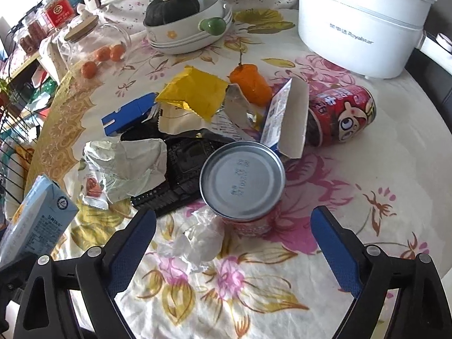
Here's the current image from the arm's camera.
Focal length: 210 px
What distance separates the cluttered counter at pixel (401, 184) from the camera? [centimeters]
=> 18.1 cm
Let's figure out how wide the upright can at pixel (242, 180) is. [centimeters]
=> 5.1 cm
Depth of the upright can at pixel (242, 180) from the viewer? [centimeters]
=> 12.1 cm
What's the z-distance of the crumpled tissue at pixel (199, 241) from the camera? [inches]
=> 5.8 in
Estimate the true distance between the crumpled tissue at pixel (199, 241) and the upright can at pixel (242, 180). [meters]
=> 0.066 m
